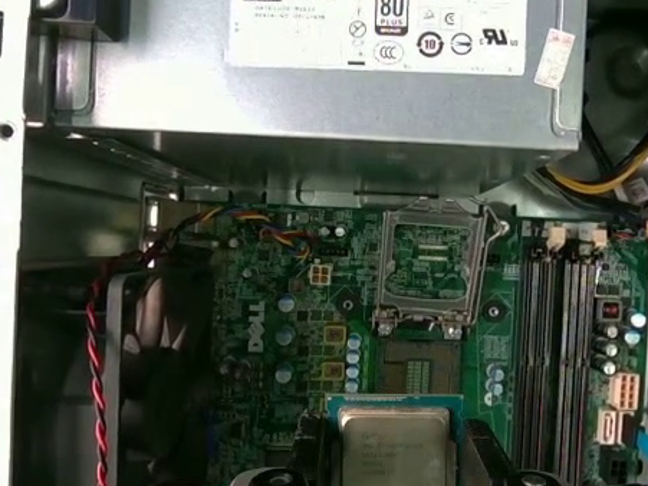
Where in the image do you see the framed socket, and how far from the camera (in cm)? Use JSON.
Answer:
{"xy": [431, 269], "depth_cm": 28.8}

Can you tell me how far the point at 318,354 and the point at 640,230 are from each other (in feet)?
0.579

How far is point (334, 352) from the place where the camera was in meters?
0.291

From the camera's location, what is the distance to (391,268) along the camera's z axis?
28.8 centimetres

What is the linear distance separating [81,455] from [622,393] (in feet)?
0.809

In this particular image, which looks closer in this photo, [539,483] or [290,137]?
[539,483]

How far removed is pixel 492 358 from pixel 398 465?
15.0 centimetres

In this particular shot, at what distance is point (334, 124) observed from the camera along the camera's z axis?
151 millimetres

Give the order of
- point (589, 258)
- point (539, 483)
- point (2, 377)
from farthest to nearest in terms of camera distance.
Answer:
point (589, 258) > point (2, 377) > point (539, 483)

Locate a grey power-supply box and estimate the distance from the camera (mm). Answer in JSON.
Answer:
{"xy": [346, 32], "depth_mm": 151}

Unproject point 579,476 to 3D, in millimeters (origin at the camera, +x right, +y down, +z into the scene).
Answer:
(131, 120, 278)

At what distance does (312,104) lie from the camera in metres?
0.151

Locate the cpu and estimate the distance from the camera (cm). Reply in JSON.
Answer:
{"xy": [391, 470], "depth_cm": 15.2}

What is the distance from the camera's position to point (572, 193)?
0.270 m

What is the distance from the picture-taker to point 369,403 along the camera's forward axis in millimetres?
158

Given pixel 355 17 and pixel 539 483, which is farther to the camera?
pixel 355 17

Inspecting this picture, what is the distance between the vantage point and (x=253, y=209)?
295 mm

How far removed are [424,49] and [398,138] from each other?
0.080 feet

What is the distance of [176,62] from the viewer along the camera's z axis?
153mm

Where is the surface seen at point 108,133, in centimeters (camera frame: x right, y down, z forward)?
(-5.9, -3.0, 16.1)
